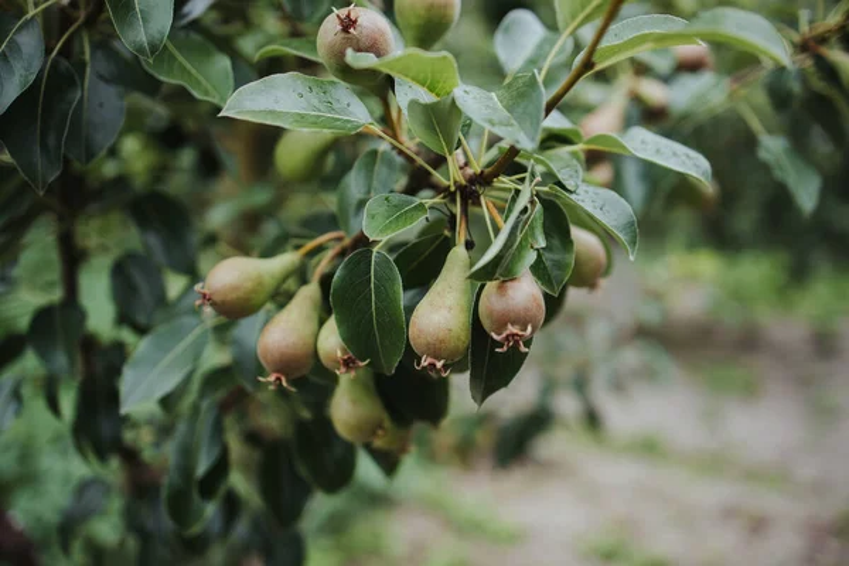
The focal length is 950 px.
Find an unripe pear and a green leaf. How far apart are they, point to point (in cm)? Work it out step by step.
Unripe pear: pixel (445, 316), depth ≈ 38.8 cm
Green leaf: pixel (299, 104), depth ≈ 40.7 cm
Difference across the image ≈ 10.9 cm
Depth difference = 40.7 - 38.8 = 1.9 cm
Distance = sqrt(difference across the image^2 + depth difference^2) = sqrt(10.9^2 + 1.9^2) = 11.1 cm
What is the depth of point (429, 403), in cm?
47.6
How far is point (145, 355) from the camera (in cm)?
53.2
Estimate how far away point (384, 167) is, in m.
0.476
